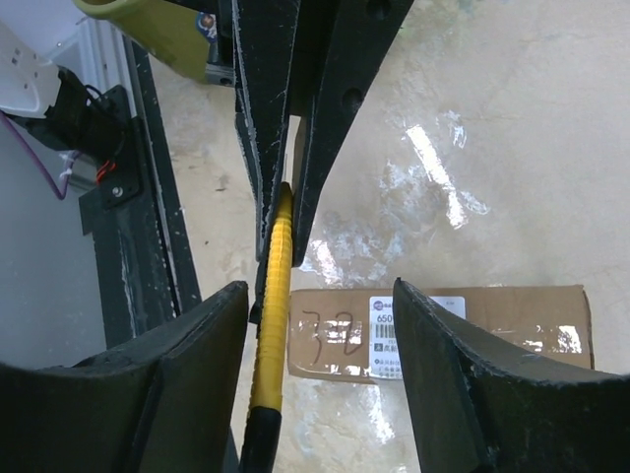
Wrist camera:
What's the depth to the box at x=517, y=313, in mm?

around 284 mm

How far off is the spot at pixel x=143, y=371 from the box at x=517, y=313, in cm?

around 28.0 cm

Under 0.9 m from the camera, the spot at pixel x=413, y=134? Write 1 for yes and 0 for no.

1

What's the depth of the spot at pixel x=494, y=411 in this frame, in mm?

around 63 mm

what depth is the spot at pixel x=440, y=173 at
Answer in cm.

around 39.8 cm

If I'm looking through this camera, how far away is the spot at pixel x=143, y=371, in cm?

around 6.7 cm

